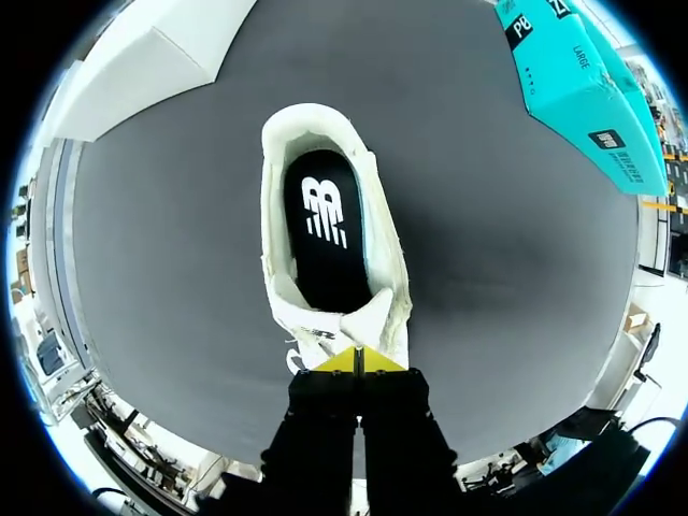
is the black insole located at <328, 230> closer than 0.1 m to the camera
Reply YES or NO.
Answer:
NO.
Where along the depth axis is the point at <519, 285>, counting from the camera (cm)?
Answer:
Approx. 23.6 cm.
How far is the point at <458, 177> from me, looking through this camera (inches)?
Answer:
Approx. 8.1 in.
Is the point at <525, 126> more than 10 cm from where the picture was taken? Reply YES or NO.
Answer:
YES.
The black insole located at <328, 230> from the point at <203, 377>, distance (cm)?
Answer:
Approx. 28.8 cm.
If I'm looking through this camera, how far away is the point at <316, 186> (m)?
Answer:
Approx. 0.162 m.
